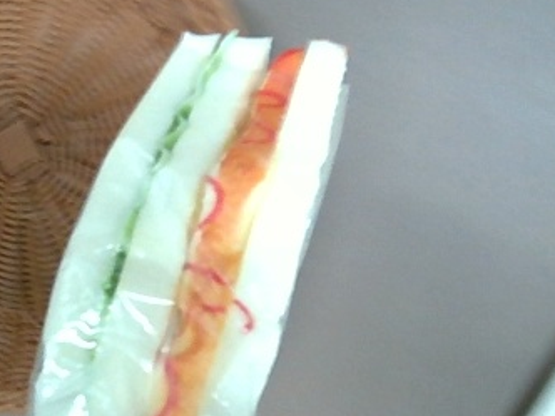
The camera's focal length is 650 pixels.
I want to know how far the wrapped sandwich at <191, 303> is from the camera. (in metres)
0.126 metres
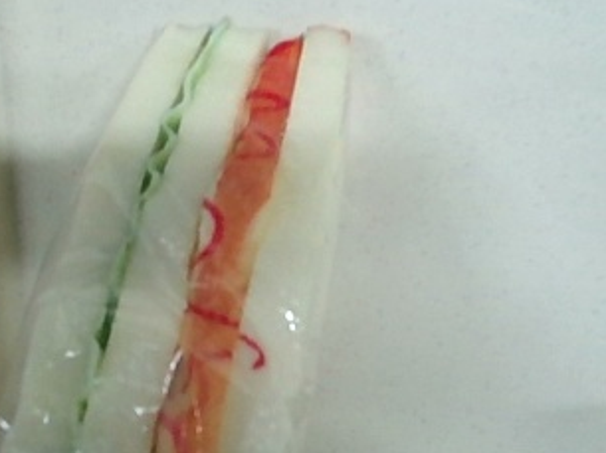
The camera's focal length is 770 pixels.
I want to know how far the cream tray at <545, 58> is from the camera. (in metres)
0.198 metres
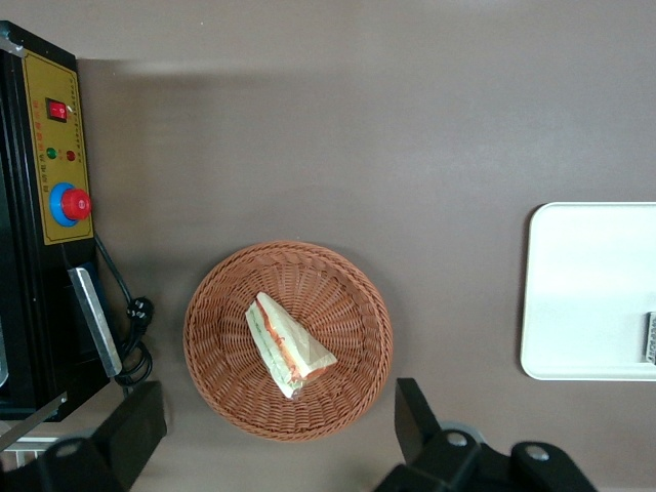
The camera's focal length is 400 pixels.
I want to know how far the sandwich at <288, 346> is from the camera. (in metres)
0.512 metres
